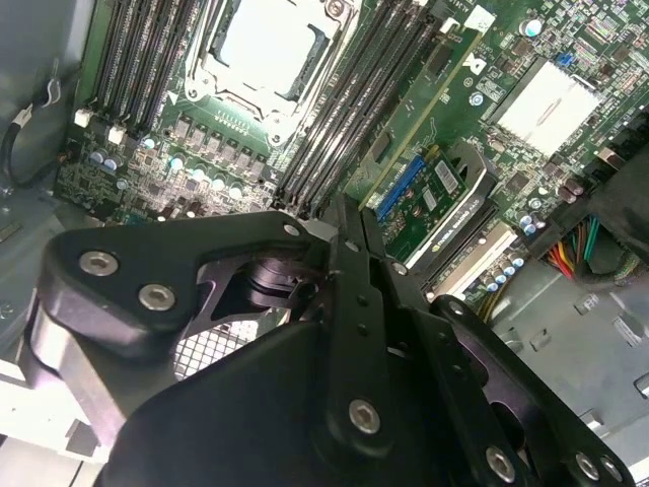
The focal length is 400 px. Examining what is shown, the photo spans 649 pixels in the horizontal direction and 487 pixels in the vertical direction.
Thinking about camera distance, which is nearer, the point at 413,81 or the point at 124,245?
the point at 124,245

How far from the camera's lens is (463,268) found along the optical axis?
0.982 ft

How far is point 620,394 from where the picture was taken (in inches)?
8.26

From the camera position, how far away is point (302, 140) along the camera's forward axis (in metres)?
0.256

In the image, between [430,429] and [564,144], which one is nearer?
[430,429]

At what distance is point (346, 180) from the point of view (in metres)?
0.270

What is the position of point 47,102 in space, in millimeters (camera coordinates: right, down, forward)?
(-153, -76, 221)

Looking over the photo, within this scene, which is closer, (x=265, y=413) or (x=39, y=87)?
(x=265, y=413)

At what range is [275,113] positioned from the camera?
241mm

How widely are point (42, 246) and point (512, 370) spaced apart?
0.778ft

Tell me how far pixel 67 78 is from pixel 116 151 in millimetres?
49

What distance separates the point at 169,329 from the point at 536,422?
0.282ft

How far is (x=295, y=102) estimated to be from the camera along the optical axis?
9.34 inches

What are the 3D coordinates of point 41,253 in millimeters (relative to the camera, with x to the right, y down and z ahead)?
(-155, 7, 218)

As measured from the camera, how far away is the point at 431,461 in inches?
2.75

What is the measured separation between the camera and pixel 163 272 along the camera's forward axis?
8.0cm

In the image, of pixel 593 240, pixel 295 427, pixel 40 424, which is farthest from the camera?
pixel 40 424

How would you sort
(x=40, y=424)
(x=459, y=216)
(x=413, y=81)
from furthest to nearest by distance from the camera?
(x=40, y=424)
(x=413, y=81)
(x=459, y=216)

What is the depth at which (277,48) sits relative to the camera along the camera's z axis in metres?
0.220

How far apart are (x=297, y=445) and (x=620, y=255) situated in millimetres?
246

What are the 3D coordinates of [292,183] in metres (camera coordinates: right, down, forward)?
(-0.020, -0.038, 0.270)

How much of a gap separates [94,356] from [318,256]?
0.068 m
